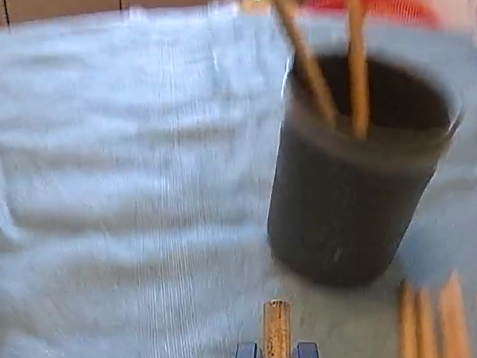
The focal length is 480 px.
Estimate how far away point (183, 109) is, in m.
0.35
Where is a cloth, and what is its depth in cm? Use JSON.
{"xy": [51, 268], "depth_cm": 23.6}
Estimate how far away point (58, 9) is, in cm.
122.6
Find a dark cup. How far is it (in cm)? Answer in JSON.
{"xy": [348, 196], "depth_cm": 20.3}
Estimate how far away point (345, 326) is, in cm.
23.7
